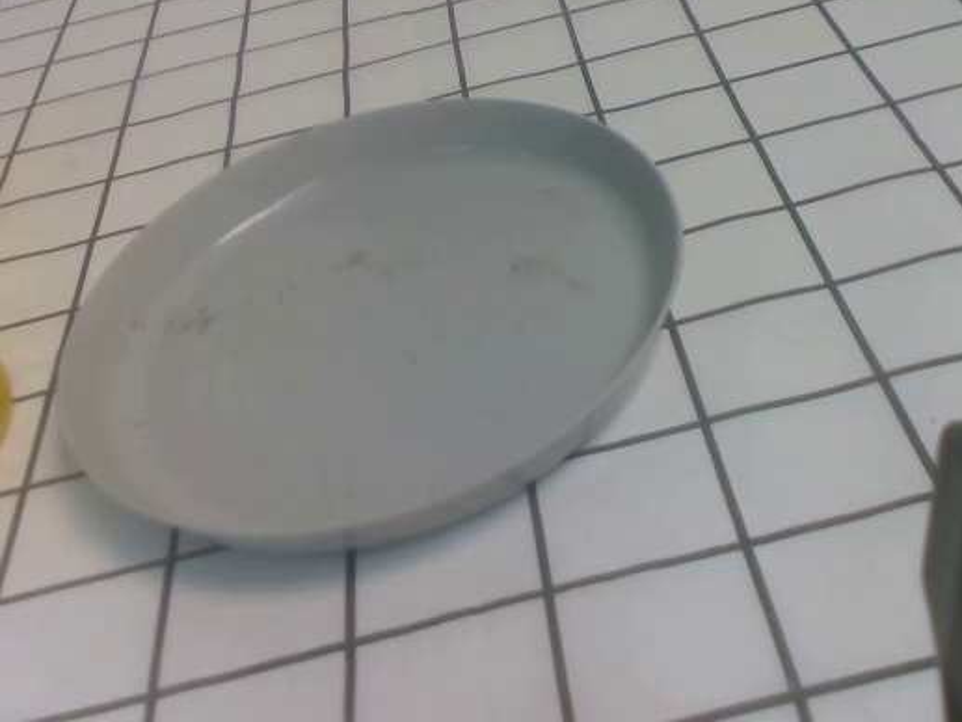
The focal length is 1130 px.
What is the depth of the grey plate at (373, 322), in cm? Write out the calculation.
True size ≈ 18.8 cm
Edges: (61, 423), (681, 235)
Size in the image = √((681 − 61)² + (423 − 235)²) = 648 px
Depth = focal length × true size / size in the image = 1130 × 18.8 / 648 = 32.8 cm
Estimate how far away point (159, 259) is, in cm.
38.3
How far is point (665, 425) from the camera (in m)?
0.30
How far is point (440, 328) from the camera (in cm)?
34.6
